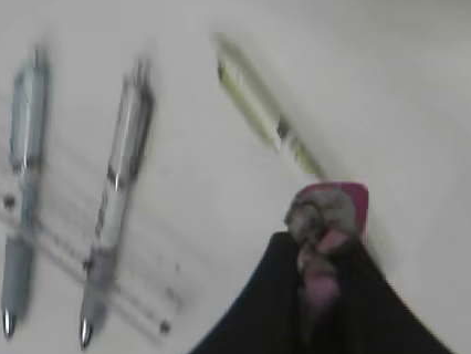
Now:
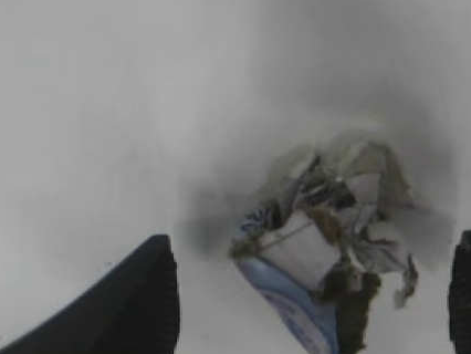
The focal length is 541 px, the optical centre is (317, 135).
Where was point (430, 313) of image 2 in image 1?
out of view
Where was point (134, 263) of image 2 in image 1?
on the gripper
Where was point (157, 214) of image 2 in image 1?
out of view
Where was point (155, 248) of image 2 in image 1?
on the gripper
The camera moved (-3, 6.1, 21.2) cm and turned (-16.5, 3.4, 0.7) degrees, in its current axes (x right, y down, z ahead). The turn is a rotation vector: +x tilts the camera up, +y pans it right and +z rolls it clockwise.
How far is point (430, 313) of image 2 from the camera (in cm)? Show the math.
Match in image 1: out of view, so can't triangulate
Depth by eye ~ 13.7 cm
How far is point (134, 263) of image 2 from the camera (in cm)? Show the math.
Match in image 1: it moves with the camera, so can't triangulate
Depth by eye ~ 10.1 cm
